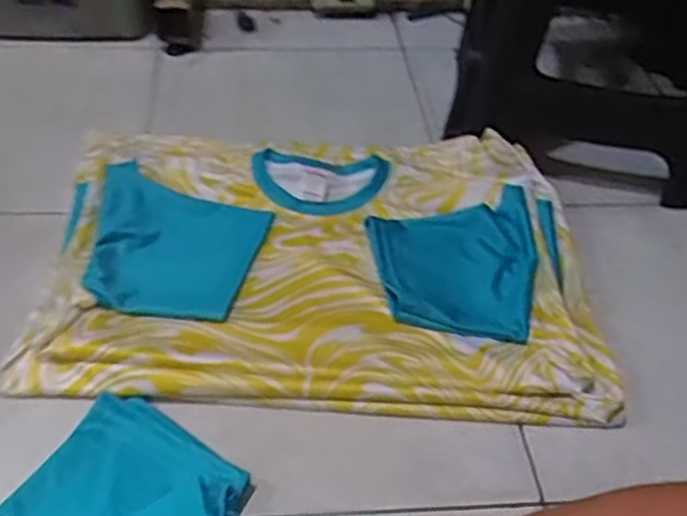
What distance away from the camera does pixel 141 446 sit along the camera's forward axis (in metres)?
0.661

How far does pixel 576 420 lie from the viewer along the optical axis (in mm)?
702

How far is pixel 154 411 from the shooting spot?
687mm

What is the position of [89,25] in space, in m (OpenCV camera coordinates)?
(-0.386, -0.352, 1.091)

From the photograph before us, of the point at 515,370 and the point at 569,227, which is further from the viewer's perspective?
the point at 569,227

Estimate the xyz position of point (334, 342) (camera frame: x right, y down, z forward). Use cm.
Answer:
(-1.0, 8.5, 73.0)

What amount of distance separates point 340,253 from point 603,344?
0.964ft

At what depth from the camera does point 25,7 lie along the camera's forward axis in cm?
107.7

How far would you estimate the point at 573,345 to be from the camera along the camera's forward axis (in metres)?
0.731

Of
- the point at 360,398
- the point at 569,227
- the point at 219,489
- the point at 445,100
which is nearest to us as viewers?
the point at 219,489

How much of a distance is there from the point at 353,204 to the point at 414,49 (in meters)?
0.394

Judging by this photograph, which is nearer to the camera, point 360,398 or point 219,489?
point 219,489

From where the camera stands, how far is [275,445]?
68.2 centimetres

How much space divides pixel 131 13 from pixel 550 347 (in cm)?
77.1

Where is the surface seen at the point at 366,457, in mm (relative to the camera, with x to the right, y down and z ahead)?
(21, 183, 677)

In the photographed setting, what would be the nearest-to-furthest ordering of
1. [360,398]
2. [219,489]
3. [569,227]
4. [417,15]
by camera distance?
[219,489], [360,398], [569,227], [417,15]

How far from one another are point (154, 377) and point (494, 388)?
325mm

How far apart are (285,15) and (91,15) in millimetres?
315

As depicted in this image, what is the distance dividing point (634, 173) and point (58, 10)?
85.2 centimetres

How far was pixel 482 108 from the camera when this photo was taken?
3.011 feet

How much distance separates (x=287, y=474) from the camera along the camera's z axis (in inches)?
26.34

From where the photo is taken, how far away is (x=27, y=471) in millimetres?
652

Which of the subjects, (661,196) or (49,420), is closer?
(49,420)
